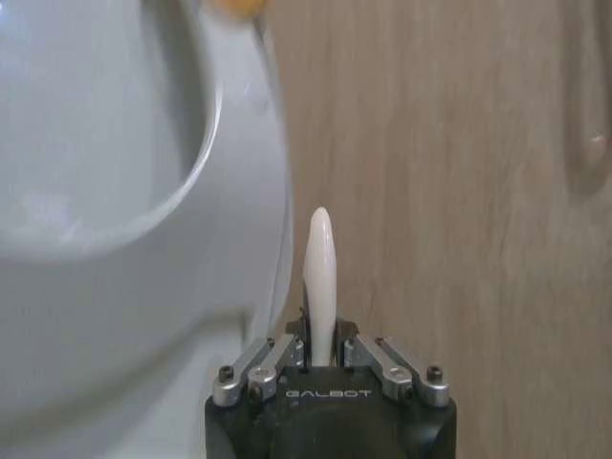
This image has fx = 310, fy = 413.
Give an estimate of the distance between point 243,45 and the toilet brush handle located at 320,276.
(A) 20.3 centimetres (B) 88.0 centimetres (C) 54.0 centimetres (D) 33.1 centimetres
(A)
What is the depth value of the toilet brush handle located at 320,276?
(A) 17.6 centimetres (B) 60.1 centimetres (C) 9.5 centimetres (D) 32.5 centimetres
(A)
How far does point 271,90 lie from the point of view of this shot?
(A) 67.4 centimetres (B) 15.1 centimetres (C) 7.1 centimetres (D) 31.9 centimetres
(D)
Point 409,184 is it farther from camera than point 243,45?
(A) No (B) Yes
(B)
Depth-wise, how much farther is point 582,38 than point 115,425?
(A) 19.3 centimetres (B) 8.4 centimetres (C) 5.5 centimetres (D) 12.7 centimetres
(A)
